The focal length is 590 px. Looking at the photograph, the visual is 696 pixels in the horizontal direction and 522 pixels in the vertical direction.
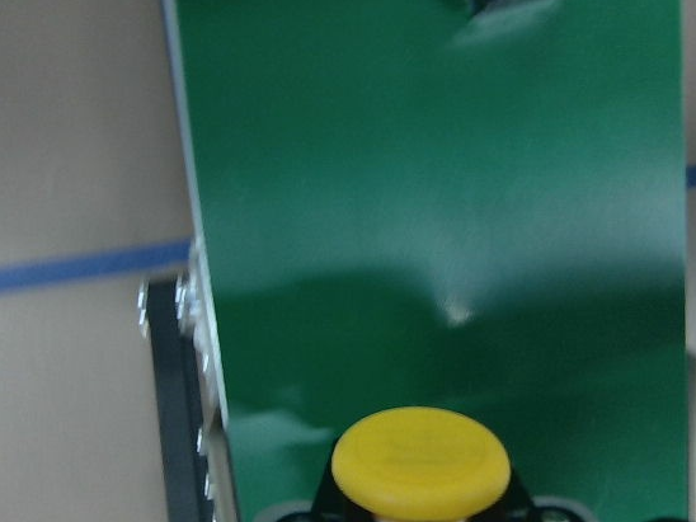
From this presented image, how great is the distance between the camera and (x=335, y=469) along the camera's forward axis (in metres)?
0.140

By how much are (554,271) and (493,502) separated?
0.256 ft

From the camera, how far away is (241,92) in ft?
0.540

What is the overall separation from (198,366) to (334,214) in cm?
7.5

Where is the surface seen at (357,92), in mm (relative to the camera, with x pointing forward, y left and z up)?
(167, -3, 48)

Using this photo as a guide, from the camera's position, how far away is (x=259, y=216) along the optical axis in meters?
0.170

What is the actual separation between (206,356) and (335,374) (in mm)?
44

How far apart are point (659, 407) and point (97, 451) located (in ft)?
0.723

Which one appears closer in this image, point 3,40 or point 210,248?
point 210,248

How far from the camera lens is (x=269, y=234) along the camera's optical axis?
0.560ft

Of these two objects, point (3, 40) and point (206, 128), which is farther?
point (3, 40)

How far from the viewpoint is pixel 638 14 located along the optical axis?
0.563 feet

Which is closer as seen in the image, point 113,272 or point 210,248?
point 210,248

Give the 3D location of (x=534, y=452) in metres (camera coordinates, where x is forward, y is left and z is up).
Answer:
(0.188, -0.060, -0.062)

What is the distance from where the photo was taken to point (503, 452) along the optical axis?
0.142 m

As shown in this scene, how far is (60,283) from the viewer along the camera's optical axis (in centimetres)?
24.1

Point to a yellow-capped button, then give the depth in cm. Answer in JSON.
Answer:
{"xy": [421, 464], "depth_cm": 13.8}

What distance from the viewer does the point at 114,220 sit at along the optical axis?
240 mm
